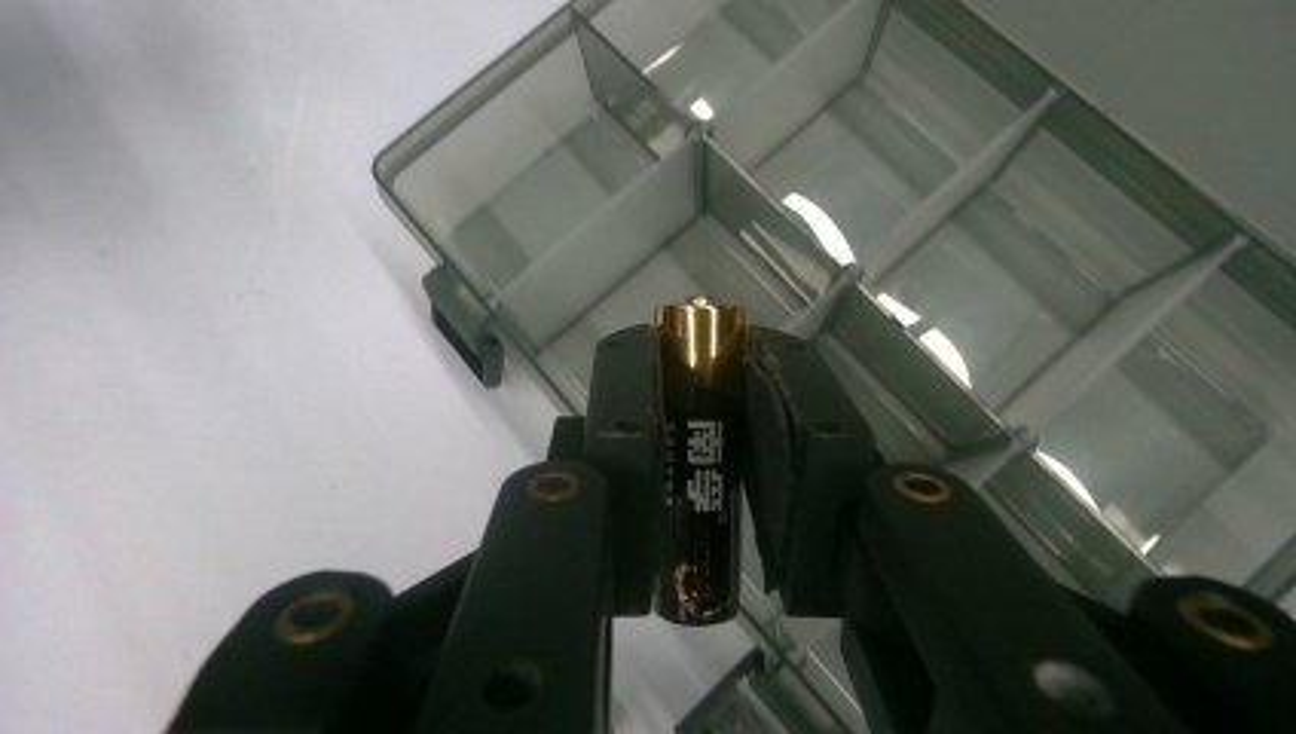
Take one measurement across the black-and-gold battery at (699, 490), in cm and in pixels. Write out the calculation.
Physical span: about 4.7 cm
Endpoints: (699, 298), (699, 622)
Apparent span = 622 - 298 = 324 px
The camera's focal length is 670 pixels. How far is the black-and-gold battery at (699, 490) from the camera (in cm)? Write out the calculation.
Distance = focal length * physical span / apparent span = 670 * 4.7 / 324 = 9.7 cm
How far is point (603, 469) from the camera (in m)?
0.075
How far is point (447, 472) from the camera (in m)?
0.185
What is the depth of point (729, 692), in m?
0.140
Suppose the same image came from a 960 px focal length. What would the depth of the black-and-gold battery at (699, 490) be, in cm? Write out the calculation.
Distance = focal length * physical span / apparent span = 960 * 4.7 / 324 = 13.9 cm
